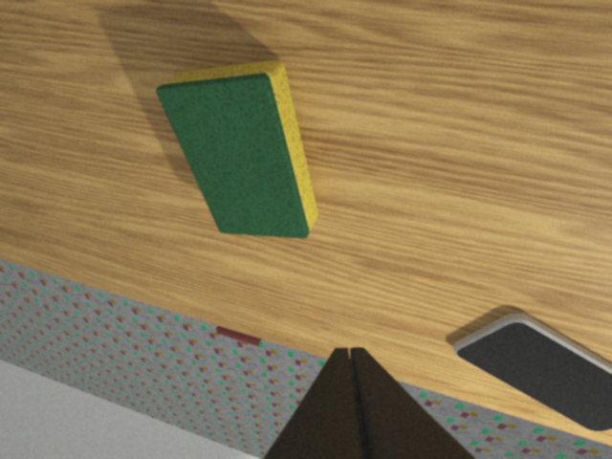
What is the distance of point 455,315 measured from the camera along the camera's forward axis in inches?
11.35

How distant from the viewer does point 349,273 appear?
0.967 feet

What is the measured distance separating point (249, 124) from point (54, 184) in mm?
243

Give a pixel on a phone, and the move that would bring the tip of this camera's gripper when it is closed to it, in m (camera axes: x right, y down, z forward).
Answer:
[543, 368], offset (0.167, 0.067, 0.171)

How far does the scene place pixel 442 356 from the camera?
1.077ft

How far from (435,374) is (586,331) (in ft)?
0.440

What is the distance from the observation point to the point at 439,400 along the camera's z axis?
210.9cm

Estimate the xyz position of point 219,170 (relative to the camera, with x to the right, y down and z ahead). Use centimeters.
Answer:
(-5.3, -3.6, 23.0)

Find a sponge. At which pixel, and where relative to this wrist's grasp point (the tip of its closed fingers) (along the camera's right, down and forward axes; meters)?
[243,147], offset (-0.048, -0.084, 0.099)

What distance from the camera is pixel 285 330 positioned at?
0.383m

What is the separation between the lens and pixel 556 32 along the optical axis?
156 millimetres

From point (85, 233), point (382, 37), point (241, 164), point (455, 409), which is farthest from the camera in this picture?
point (455, 409)

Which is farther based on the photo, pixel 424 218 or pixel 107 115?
pixel 107 115

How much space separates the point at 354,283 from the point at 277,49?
18.1 cm

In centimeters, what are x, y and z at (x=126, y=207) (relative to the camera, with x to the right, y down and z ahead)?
(-15.8, -1.9, 33.0)

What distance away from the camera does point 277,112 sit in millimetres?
195

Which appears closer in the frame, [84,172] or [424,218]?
[424,218]

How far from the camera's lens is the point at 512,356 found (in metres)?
0.287

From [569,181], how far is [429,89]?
0.287 feet
